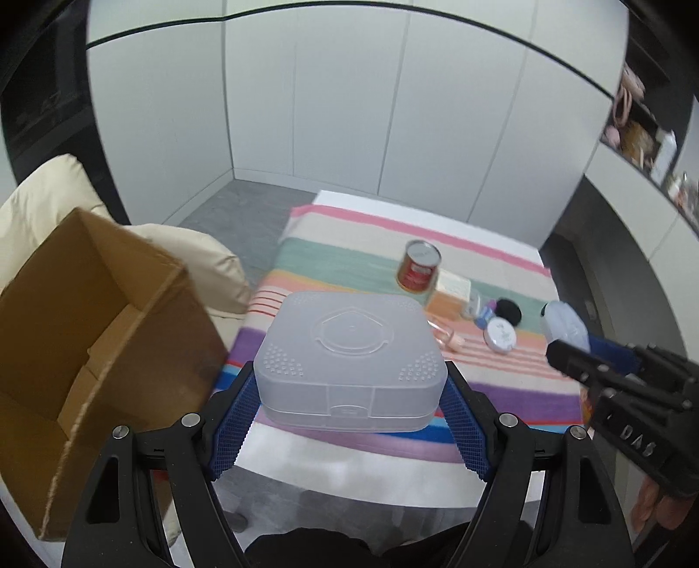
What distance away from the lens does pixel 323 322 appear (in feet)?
0.41

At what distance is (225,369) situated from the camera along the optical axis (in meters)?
0.30

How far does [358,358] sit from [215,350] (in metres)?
0.24

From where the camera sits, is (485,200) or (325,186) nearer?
(485,200)

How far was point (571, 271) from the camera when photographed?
1.27m

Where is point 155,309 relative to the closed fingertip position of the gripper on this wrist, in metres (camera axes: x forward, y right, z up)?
(0.028, -0.140, 0.025)

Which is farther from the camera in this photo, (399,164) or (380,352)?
(399,164)

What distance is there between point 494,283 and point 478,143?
0.82 metres

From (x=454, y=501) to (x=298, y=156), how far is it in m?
1.45

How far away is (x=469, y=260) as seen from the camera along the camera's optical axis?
475 millimetres

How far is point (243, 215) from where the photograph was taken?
4.028 ft

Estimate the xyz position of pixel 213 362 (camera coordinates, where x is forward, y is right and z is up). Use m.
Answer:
(0.279, -0.157, -0.078)

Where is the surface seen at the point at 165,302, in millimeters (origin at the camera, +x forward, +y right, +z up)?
(168, -137, -5)

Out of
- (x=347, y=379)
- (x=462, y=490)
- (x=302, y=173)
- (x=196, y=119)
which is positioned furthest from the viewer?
(x=302, y=173)

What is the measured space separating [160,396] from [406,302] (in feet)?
0.73

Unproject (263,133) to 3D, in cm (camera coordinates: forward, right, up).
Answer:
(118.3, -44.6, 85.5)

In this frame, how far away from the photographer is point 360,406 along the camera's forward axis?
97mm

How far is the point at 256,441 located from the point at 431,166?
1.21 m

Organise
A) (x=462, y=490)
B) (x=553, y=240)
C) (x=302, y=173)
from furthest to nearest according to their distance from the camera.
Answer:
(x=553, y=240), (x=302, y=173), (x=462, y=490)

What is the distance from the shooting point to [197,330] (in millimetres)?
228

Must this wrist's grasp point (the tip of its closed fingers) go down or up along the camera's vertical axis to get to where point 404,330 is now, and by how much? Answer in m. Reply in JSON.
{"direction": "up", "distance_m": 0.018}

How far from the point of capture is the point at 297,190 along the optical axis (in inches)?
54.94

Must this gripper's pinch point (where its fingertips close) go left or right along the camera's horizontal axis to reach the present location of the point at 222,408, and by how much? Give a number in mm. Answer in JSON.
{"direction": "left", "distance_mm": 41}

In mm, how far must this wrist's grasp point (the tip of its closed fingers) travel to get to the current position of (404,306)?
43

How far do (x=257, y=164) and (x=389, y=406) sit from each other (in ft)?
5.15

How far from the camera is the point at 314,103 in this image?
99.2 centimetres
